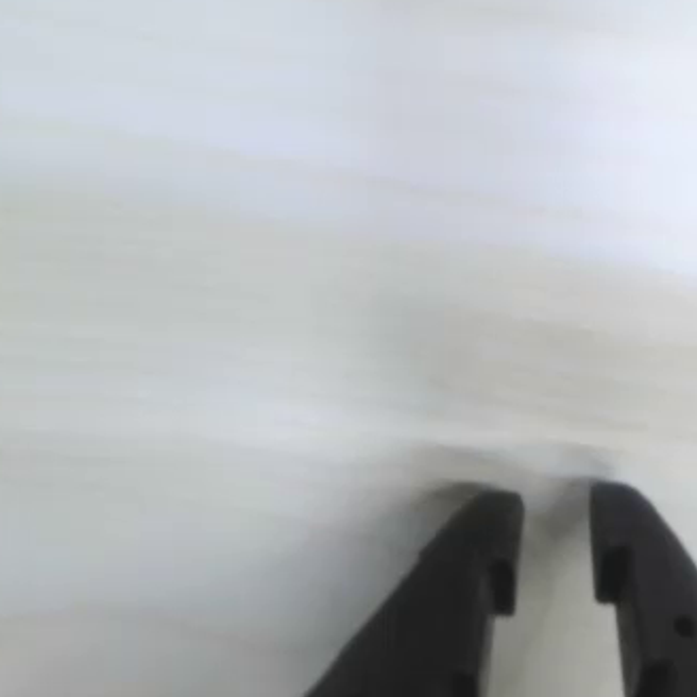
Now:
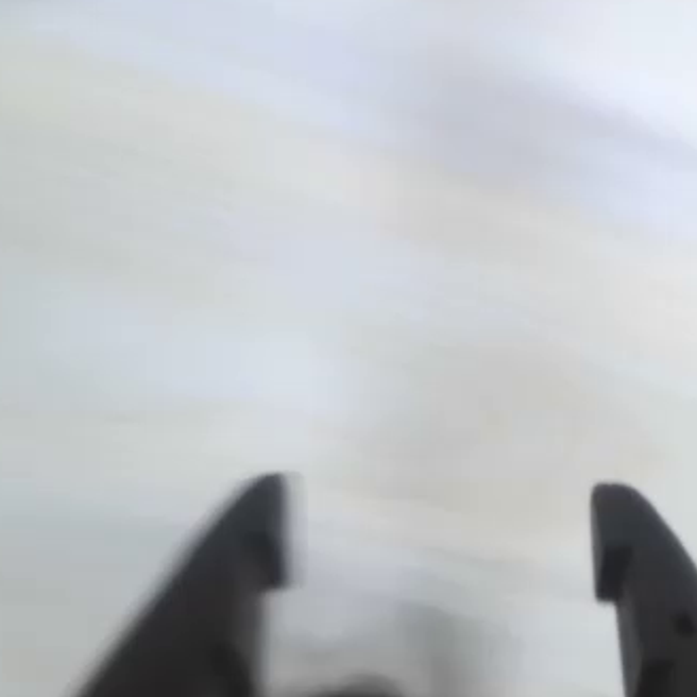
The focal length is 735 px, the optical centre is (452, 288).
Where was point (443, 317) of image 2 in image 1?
[363, 300]
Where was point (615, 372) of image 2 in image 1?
[603, 336]
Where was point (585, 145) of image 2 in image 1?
[510, 43]
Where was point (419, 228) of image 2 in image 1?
[312, 188]
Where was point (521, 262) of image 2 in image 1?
[454, 210]
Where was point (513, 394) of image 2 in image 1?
[473, 386]
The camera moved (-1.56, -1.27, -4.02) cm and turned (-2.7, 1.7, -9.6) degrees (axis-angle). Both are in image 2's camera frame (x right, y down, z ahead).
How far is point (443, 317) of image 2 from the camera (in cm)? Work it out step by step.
In image 1: (363, 300)
Lens distortion: small
Without the rotation = (363, 300) rotated by (2.7, -1.7, 9.6) degrees = (343, 249)
Parallax in x = 343 − 443 = -100 px
Pixels from centre = 343 − 452 = -109 px
Depth = (focal length × move right − pixels from centre × move ahead) / parallax = (735 × (-1.56) − (-109) × (-4.02)) / (-100) = (-1146.6 − 438.18) / (-100) = -1584.78 / (-100) = 15.8 cm
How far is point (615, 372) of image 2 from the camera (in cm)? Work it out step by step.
In image 1: (603, 336)
Lens distortion: small
Without the rotation = (603, 336) rotated by (2.7, -1.7, 9.6) degrees = (573, 324)
Parallax in y = 324 − 372 = -48 px
Pixels from centre = 324 − 288 = 36 px
Depth = (focal length × move down − pixels from centre × move ahead) / parallax = (735 × (-1.27) − 36 × (-4.02)) / (-48) = (-933.45 − (-144.72)) / (-48) = -788.73 / (-48) = 16.4 cm
